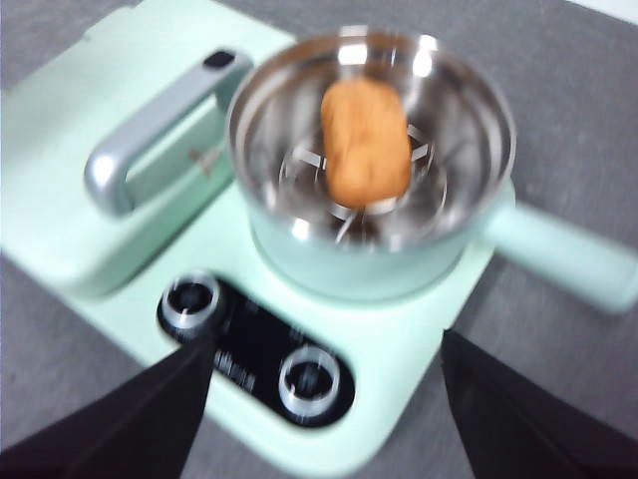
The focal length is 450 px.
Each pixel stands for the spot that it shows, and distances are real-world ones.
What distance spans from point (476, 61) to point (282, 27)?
0.22 metres

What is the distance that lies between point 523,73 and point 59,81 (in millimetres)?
433

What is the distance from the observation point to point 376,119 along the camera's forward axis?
252mm

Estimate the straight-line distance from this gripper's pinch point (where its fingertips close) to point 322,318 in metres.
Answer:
0.16

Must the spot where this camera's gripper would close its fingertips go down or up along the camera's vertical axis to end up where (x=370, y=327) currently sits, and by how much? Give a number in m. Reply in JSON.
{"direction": "down", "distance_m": 0.026}

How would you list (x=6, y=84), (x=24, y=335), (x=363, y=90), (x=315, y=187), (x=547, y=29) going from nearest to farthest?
(x=363, y=90) < (x=315, y=187) < (x=24, y=335) < (x=6, y=84) < (x=547, y=29)

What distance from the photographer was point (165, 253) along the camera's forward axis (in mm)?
301

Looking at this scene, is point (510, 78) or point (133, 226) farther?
point (510, 78)

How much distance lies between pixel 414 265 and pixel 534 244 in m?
0.07

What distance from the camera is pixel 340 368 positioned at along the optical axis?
0.873 ft

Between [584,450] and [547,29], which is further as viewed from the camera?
[547,29]

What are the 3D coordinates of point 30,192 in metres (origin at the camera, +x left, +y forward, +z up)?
(0.189, 0.287, 0.029)

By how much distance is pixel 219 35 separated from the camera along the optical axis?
1.206 feet

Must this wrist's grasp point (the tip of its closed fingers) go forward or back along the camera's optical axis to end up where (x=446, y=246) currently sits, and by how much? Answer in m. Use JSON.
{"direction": "forward", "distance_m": 0.110}

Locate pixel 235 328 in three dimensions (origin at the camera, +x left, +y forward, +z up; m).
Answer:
(0.056, 0.278, -0.056)

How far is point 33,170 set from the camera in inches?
11.64

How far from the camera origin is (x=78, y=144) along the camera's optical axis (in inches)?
12.06

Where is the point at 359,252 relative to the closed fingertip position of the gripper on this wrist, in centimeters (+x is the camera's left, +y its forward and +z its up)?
(-1.5, 9.4, 2.2)

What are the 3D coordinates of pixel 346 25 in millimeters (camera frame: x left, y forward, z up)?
(-22, 517, 243)

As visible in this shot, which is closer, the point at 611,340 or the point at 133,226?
the point at 133,226

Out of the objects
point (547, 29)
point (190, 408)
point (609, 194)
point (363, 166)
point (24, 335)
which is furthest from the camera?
point (547, 29)

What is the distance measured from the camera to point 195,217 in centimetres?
31.5

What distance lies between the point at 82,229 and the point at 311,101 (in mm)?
164

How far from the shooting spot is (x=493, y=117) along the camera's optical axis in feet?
0.85

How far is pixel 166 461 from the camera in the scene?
0.311 feet

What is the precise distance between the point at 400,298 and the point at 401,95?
0.13 metres

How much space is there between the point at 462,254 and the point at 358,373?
0.353 ft
